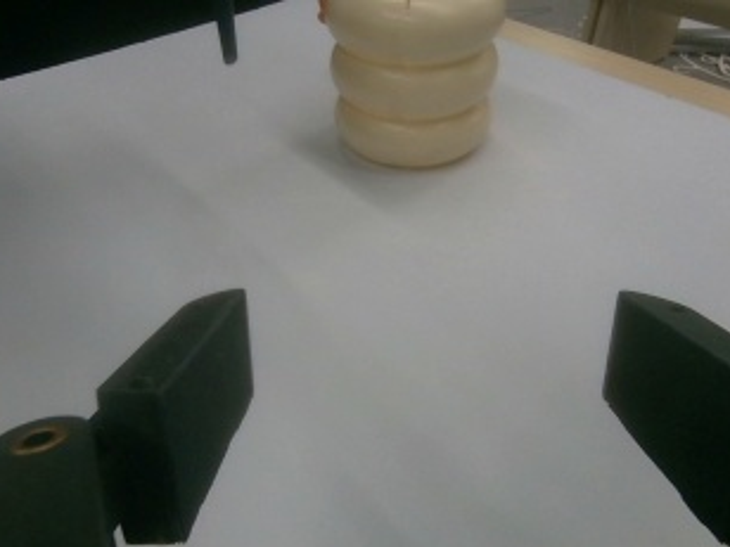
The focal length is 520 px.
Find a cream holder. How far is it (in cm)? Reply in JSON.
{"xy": [413, 53], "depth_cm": 26.7}
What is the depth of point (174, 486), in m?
0.071
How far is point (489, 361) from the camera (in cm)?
22.4
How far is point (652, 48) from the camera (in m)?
1.714
